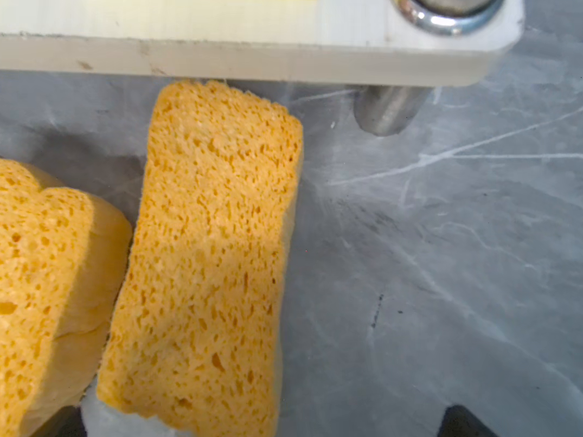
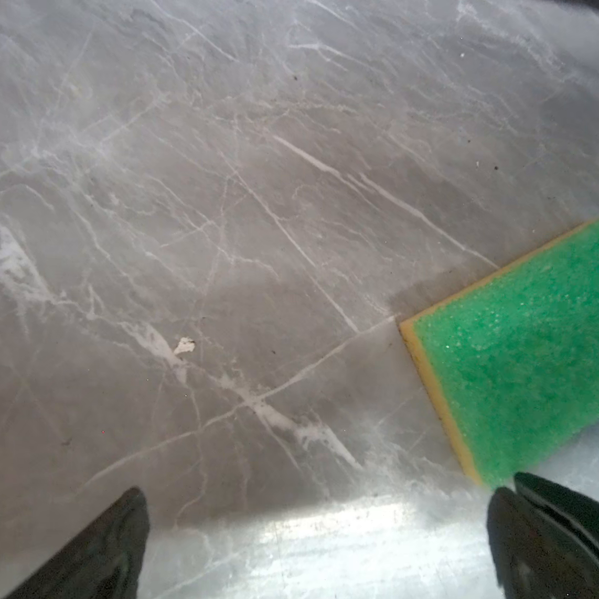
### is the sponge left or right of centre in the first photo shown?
left

